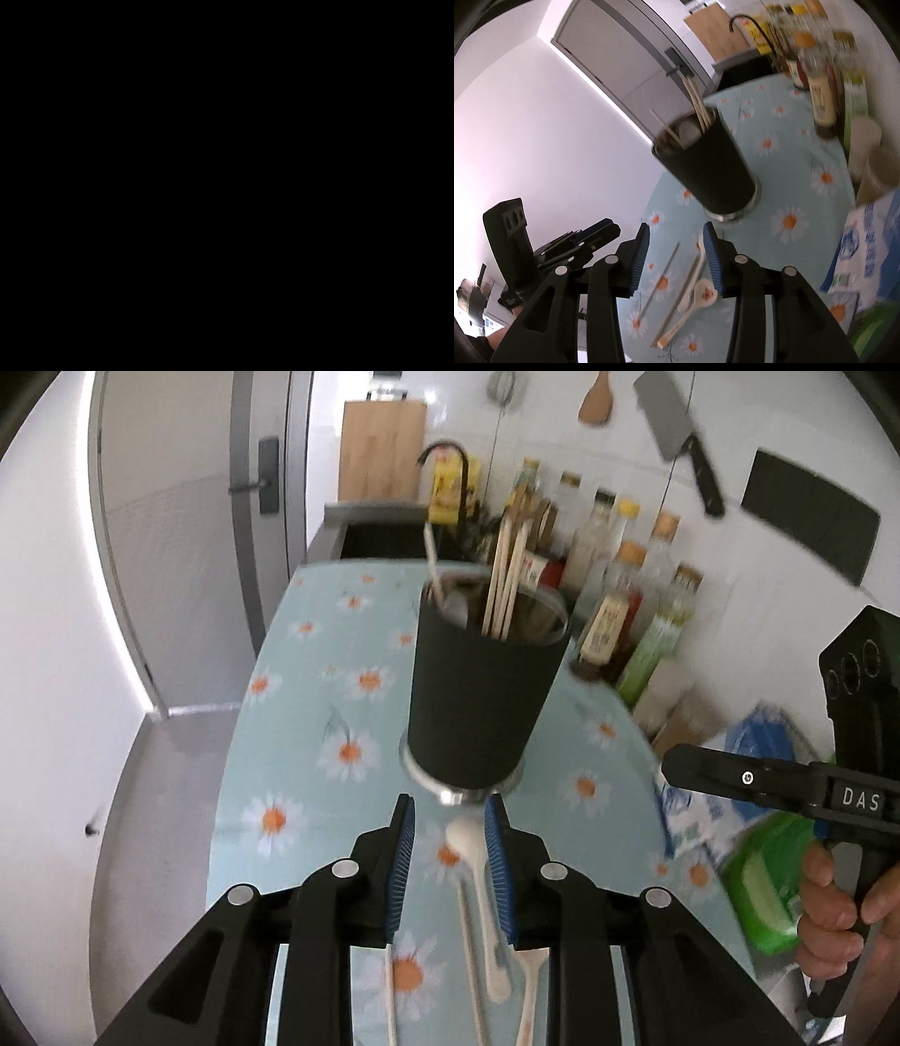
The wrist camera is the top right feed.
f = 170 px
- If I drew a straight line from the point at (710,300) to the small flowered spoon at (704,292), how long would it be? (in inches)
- 0.7 inches
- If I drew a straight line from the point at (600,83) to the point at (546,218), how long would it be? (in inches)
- 51.3 inches
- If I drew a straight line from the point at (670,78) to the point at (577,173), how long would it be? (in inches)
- 42.9 inches
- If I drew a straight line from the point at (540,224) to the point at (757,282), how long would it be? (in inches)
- 59.4 inches
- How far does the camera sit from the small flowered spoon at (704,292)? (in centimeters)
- 21.9 centimeters
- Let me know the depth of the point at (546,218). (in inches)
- 42.4 inches
